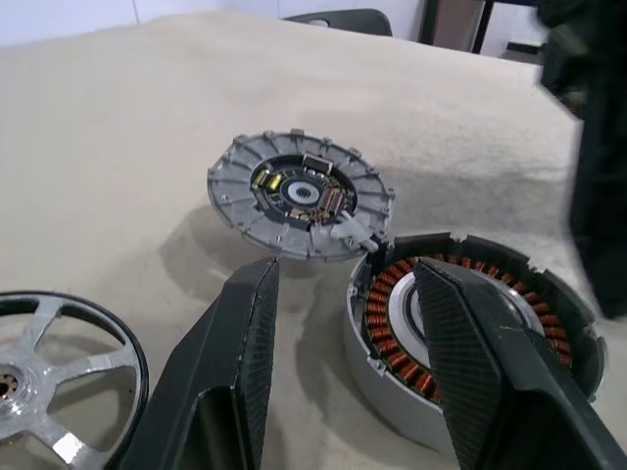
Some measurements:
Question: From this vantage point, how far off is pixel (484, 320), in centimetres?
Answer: 6.8 cm

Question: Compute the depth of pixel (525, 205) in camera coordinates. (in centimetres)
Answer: 24.8 cm

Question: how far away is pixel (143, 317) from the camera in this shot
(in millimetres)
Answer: 167 mm

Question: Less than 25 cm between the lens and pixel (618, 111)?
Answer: Yes

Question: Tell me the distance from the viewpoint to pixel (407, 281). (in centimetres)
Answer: 15.7 cm

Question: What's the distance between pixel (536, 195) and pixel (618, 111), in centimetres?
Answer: 16.5 cm

